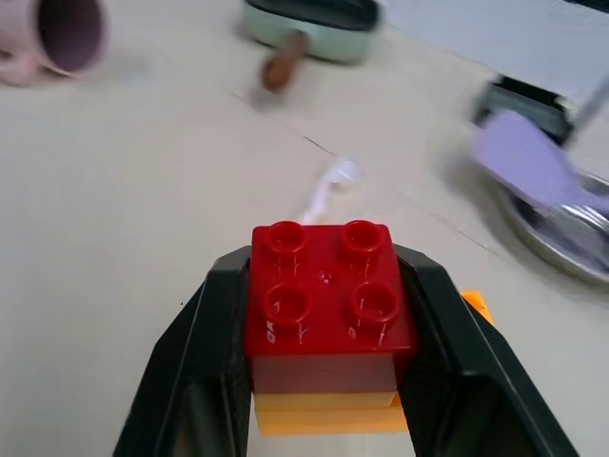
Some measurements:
Where in the image do you see a red brick, and how far from the camera (in inches)? It may not be in the frame, in which case answer "absent".
(x=325, y=305), 2.8 in

Find an orange brick and give the pixel. It may not be in the frame, in which case answer "absent".
(x=324, y=412)

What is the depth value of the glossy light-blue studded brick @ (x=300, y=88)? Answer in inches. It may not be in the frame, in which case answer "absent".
absent

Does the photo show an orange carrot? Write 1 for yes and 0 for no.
0

Say whether the point at (x=479, y=228) is located less than 9.2 in from the camera that shot this. Write 1 for yes and 0 for no.
0

